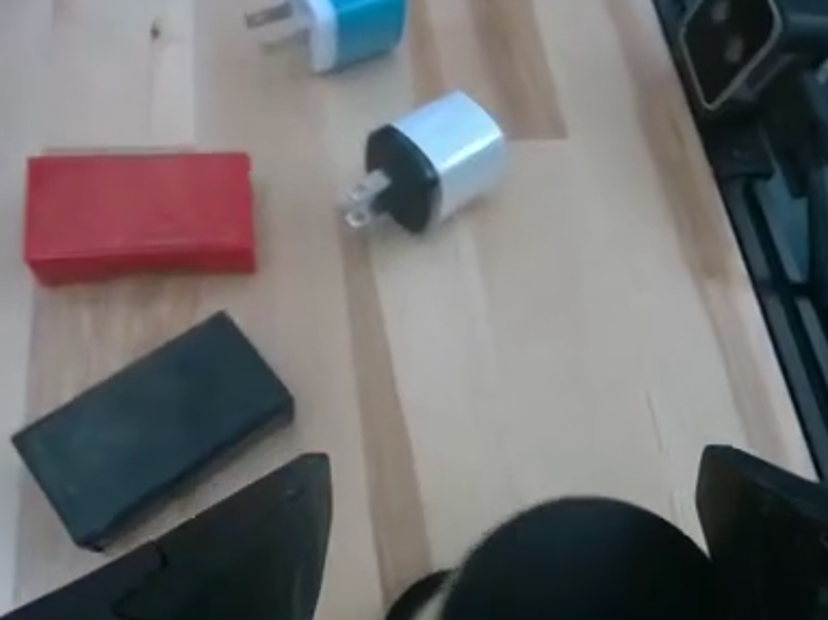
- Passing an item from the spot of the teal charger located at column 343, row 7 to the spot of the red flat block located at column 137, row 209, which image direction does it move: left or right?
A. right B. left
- B
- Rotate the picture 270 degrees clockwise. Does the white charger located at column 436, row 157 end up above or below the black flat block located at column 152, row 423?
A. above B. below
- A
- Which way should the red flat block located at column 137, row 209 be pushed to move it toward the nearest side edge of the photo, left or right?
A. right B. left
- B
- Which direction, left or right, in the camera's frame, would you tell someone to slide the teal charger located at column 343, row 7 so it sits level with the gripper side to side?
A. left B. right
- B
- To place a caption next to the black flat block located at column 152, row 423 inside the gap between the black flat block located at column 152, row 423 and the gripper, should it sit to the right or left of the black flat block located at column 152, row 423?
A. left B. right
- B
